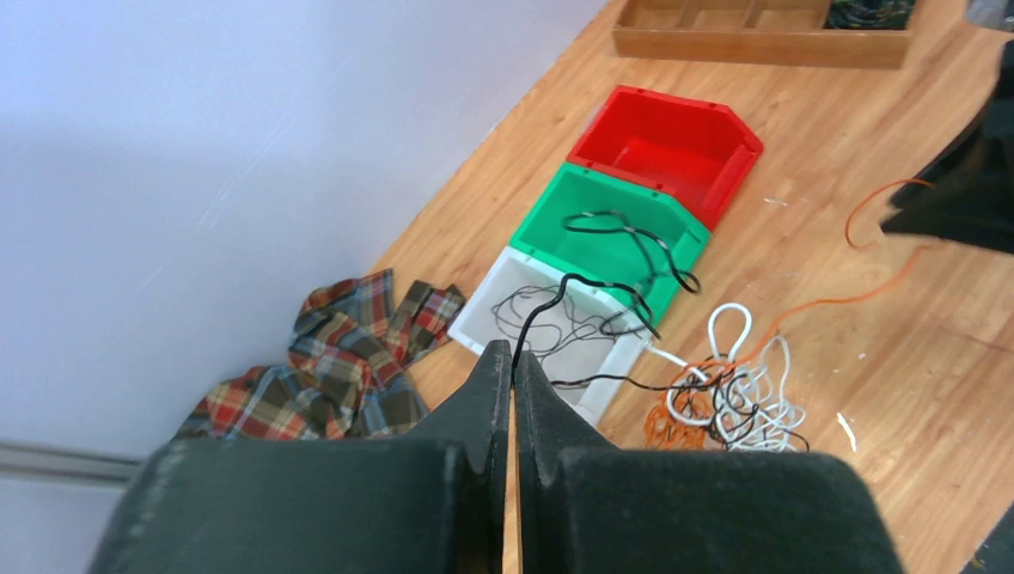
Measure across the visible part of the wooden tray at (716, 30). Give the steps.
Physical span ≈ 34.8 cm
Edges: (616, 24), (909, 37)
Span in the image = √((909 - 616)² + (37 - 24)²) = 293 px
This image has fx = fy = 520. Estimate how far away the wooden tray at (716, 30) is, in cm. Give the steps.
Depth = focal length · physical span / span in the image = 520 · 34.8 / 293 = 61.8 cm
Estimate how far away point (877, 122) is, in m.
0.55
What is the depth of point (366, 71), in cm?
61.4
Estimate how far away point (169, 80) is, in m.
0.49
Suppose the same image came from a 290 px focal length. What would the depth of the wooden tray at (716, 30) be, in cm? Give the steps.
Depth = focal length · physical span / span in the image = 290 · 34.8 / 293 = 34.4 cm
